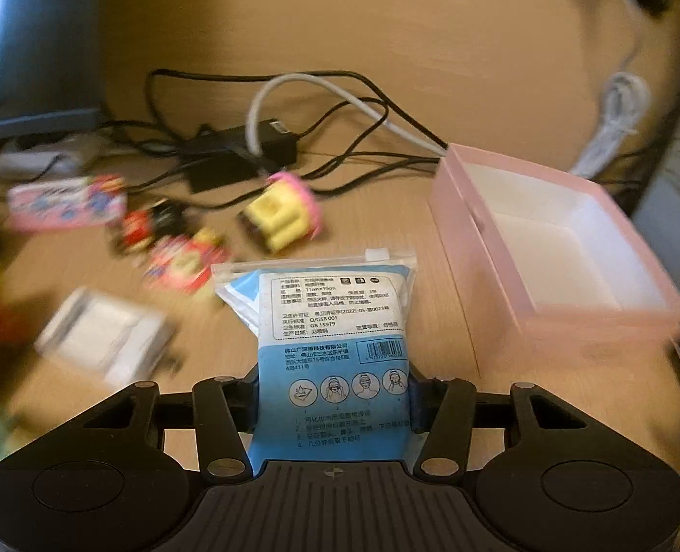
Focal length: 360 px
**how far is the spot at pixel (95, 307) from the blue packet @ (331, 342) in real life
a: 17 centimeters
b: 49 centimeters
c: 29 centimeters**
a

**Please tell me the depth of the blue packet @ (331, 342) as seen from the camera.
a: 12 centimeters
b: 23 centimeters**
a

**How far away from the viewer does the spot at pixel (114, 551) sit? Roughly is fine.**
3 centimeters

**Estimate how far from the lens the spot at pixel (234, 217) is.
a: 56 centimeters
b: 29 centimeters**
b

